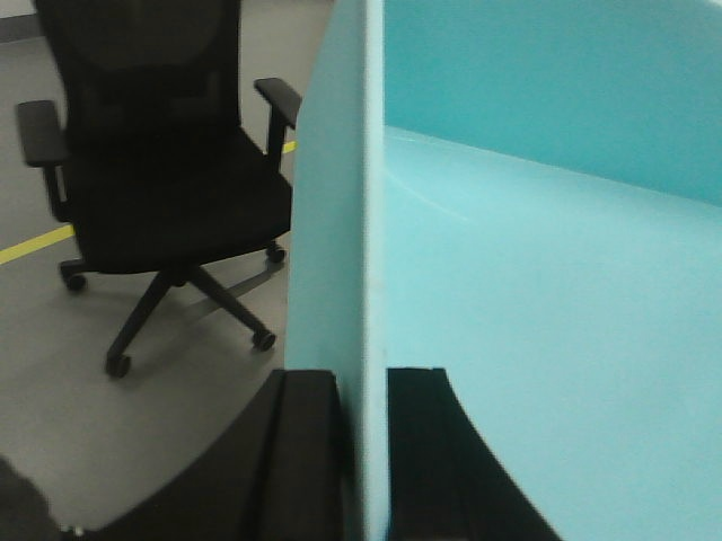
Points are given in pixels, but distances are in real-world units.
* **distance the spot at pixel (518, 327) to the spot at pixel (590, 401):** 4.0 cm
* **depth reading for the spot at pixel (518, 327):** 23.5 cm
* **nearer of the spot at pixel (522, 171) and the spot at pixel (146, 345):** the spot at pixel (522, 171)
